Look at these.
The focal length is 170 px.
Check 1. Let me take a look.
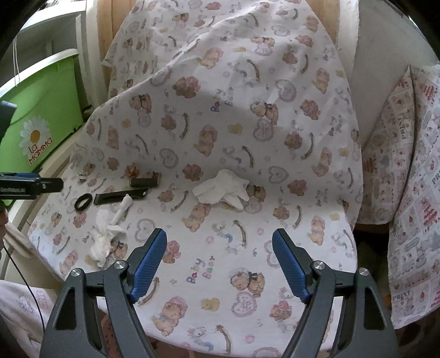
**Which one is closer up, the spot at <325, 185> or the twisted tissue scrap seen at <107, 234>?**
The twisted tissue scrap seen at <107, 234>

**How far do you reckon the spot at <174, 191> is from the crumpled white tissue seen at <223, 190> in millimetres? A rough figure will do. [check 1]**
74 mm

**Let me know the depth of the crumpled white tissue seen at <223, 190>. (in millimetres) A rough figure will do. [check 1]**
233 mm

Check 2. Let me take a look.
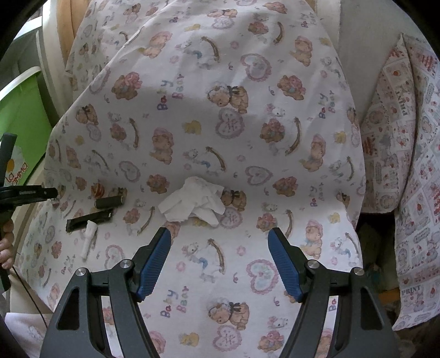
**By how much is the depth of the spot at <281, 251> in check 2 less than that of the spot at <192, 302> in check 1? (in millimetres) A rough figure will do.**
54 mm

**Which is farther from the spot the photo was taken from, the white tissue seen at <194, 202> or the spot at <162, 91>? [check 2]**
The white tissue seen at <194, 202>

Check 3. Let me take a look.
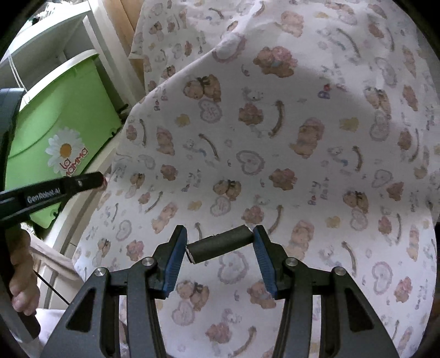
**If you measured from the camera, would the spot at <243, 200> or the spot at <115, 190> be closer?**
The spot at <243, 200>

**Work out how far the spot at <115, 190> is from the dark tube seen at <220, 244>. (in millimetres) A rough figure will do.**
267 mm

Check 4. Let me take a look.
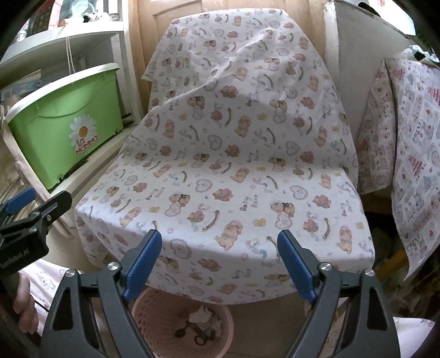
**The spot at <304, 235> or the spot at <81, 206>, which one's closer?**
The spot at <304, 235>

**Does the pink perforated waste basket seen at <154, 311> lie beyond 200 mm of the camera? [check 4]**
Yes

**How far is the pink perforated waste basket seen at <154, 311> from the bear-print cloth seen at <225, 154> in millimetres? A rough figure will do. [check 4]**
456 mm

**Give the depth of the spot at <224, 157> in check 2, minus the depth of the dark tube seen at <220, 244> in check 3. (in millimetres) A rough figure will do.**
65 mm

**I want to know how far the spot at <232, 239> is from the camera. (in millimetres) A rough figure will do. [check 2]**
173 mm

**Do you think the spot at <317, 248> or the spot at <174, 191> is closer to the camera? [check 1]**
The spot at <317, 248>

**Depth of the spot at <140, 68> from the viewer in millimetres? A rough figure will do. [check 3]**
349 mm

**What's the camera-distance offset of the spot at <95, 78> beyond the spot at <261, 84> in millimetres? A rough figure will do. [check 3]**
169 mm

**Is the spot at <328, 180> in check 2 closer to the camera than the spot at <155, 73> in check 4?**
Yes

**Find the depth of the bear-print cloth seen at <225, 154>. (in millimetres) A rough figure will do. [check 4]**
370 mm

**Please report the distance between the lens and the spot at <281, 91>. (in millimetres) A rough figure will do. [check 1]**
188 mm

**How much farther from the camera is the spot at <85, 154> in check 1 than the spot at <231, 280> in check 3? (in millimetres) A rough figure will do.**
134 mm

